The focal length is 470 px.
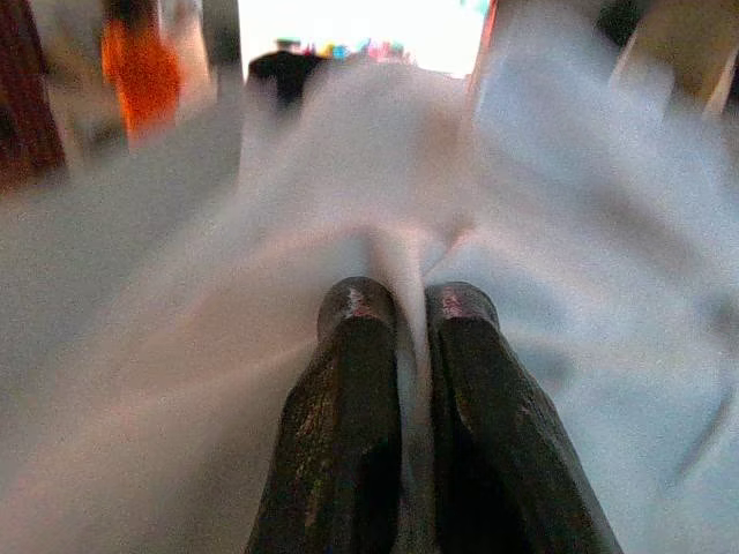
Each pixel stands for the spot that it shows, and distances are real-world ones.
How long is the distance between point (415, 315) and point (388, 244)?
2.0 centimetres

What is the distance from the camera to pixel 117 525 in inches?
2.94

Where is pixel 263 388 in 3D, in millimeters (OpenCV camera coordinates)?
(-20, 20, 85)

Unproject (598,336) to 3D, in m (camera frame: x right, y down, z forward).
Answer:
(0.047, 0.013, 0.099)

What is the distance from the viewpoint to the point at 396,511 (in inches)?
2.43

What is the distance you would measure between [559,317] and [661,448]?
30 millimetres

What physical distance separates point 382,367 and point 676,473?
62mm

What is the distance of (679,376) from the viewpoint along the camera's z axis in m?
0.095

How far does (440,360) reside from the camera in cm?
7.1

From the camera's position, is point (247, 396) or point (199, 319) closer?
point (247, 396)

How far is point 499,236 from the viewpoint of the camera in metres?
0.113

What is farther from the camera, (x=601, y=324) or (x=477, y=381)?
(x=601, y=324)

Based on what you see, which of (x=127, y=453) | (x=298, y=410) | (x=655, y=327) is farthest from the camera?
(x=655, y=327)

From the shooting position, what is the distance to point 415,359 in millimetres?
74

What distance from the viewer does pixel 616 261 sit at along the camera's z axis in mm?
121

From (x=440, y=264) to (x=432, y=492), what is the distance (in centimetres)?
4.5

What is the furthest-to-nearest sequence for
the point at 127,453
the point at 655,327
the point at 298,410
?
the point at 655,327 > the point at 127,453 > the point at 298,410

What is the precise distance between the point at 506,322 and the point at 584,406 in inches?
0.90

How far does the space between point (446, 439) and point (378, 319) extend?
0.067ft

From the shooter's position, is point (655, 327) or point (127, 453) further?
point (655, 327)

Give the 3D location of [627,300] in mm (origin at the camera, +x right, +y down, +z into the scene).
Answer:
(59, 6, 110)

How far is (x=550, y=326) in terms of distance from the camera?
100 millimetres

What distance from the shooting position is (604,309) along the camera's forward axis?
0.105 metres
